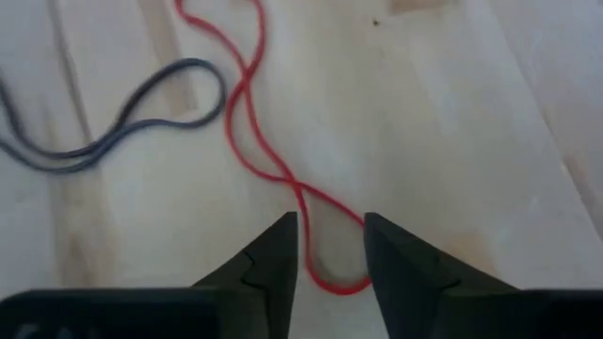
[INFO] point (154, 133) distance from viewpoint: 12.0 cm
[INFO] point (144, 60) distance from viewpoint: 12.4 cm
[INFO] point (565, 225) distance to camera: 11.7 cm
